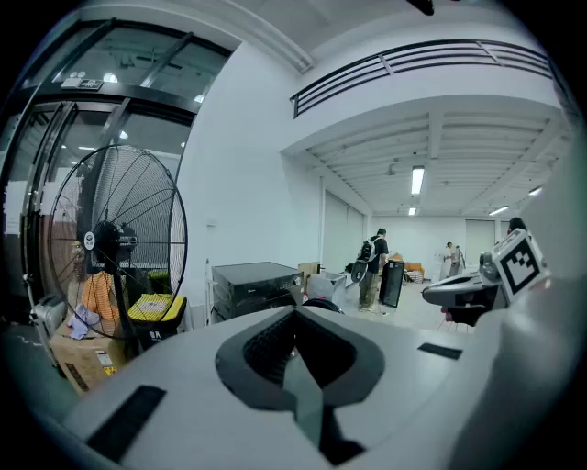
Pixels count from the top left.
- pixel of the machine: (252, 277)
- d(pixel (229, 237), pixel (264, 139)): 1.36 metres
